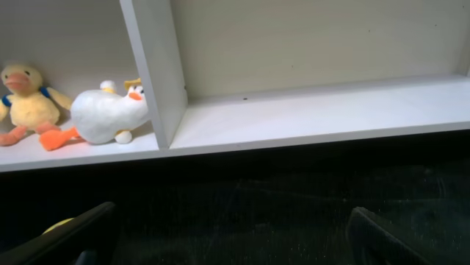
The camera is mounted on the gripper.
Operator: how far left-right is the duck @ (29,104) relative to the hand
Robot: Left by 0.331 m
Operator: What's the z-distance of the duck @ (29,104) from the camera?
Robot: 0.379 m
